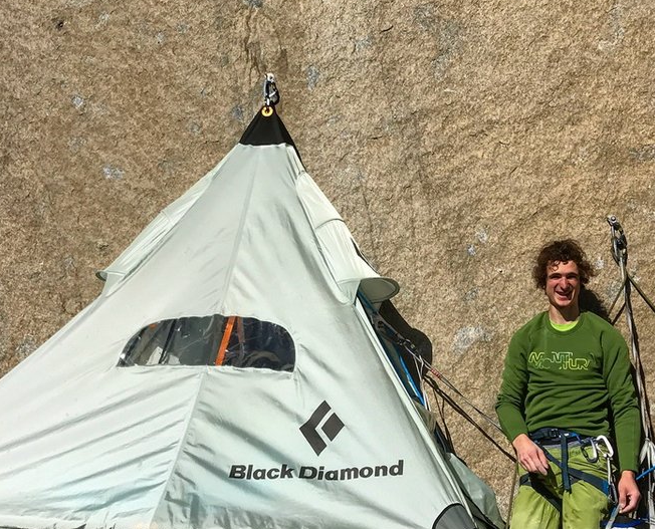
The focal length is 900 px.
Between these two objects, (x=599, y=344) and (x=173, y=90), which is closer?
(x=599, y=344)

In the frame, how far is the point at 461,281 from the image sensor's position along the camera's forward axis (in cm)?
444

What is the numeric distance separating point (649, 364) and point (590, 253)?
0.59 m

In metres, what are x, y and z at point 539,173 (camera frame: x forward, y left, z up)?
(4.38, -1.03, 0.44)

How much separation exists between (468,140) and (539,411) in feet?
4.77

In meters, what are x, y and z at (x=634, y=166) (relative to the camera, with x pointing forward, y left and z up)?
(4.24, -1.45, 0.46)

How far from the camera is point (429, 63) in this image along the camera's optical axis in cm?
467

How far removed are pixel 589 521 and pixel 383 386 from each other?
3.28 feet

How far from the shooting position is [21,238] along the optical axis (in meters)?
4.86

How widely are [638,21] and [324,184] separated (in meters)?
1.72

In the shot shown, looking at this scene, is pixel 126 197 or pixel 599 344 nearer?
pixel 599 344

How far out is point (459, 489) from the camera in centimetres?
329

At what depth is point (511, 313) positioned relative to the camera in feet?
14.2

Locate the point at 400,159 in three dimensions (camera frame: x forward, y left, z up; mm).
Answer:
(4635, -375, 537)

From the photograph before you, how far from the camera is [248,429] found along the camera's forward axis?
342cm

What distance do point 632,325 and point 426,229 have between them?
1103mm

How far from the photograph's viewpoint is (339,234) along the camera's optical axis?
411cm

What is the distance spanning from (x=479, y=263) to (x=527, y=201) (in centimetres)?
38

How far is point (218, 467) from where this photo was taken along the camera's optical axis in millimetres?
3300

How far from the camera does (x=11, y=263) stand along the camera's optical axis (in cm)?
483
